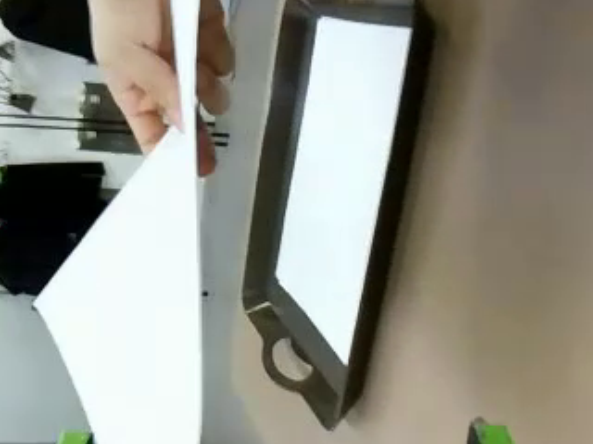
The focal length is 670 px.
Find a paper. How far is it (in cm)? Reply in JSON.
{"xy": [358, 60], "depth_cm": 59.6}
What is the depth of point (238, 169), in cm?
395.0
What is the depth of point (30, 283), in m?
4.241
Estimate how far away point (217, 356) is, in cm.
425.9
